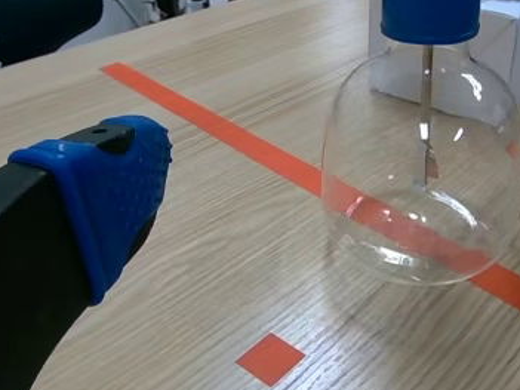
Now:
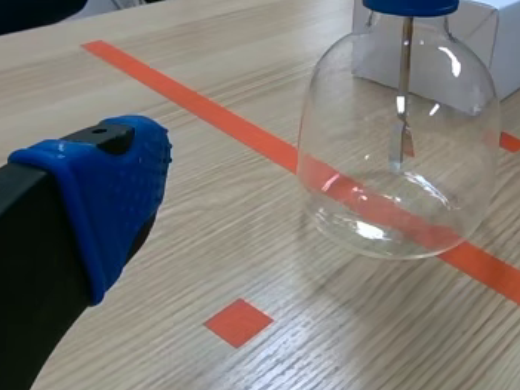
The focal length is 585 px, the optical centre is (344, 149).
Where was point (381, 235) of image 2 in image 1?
[409, 259]
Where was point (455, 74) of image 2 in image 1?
[477, 98]
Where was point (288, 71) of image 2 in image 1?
[306, 86]
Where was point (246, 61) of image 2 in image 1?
[263, 77]
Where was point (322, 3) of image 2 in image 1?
[337, 11]
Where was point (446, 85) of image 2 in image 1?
[469, 108]
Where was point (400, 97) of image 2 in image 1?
[423, 123]
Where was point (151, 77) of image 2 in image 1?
[170, 100]
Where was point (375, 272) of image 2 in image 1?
[405, 299]
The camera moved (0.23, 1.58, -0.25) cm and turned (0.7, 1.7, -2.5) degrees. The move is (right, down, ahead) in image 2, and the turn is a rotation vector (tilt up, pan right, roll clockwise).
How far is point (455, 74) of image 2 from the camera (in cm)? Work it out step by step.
Match in image 1: (477, 98)
Lens distortion: small
Without the rotation = (477, 98) rotated by (-0.7, -1.7, 2.5) degrees = (461, 111)
Parallax in y = 111 − 74 = 37 px
Pixels from centre = 111 − 149 = -38 px
Depth = (focal length × move down − pixels from centre × move ahead) ÷ parallax = (585 × 1.58 − (-38) × (-0.25)) ÷ 37 = (924.3 − 9.5) ÷ 37 = 914.8 ÷ 37 = 24.7 cm
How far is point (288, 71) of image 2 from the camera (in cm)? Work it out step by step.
Match in image 1: (306, 86)
Lens distortion: small
Without the rotation = (306, 86) rotated by (-0.7, -1.7, 2.5) degrees = (291, 91)
Parallax in y = 91 − 71 = 20 px
Pixels from centre = 91 − 149 = -58 px
Depth = (focal length × move down − pixels from centre × move ahead) ÷ parallax = (585 × 1.58 − (-58) × (-0.25)) ÷ 20 = (924.3 − 14.5) ÷ 20 = 909.8 ÷ 20 = 45.5 cm
